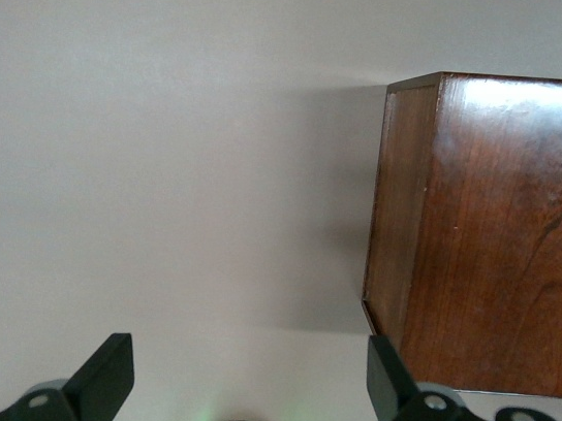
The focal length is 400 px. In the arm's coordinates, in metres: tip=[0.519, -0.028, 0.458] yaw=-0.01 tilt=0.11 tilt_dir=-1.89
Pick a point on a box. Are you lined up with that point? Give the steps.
Box: at (499, 233)
Where the gripper would land: (278, 188)
Offset right in the picture ≈ 0.232 m
Offset up in the picture ≈ -0.019 m
Picture right, in the arm's axes = (cos(yaw), sin(yaw)) = (cos(-0.01), sin(-0.01)) = (1.000, -0.010)
Picture up, in the arm's axes = (-sin(yaw), cos(yaw)) = (0.010, 1.000)
Move = offset right × picture right + offset up × picture up = 0.232 × (1.000, -0.010) + (-0.019) × (0.010, 1.000) = (0.232, -0.021) m
New position = tip + move = (0.519, -0.028) + (0.232, -0.021) = (0.751, -0.049) m
Length of the move = √(0.232² + (-0.021)²) = 0.233 m
Lined up (within 0.02 m)? 0.233 ≥ 0.02, so no
